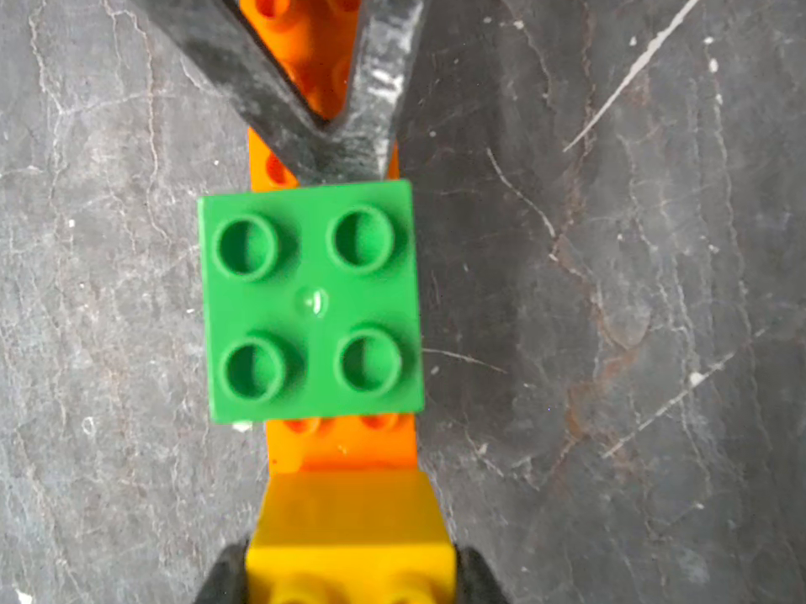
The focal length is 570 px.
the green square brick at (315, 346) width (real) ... 3 centimetres
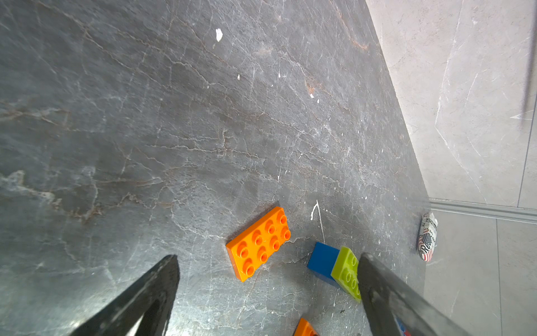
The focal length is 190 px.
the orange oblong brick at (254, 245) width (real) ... 3 centimetres
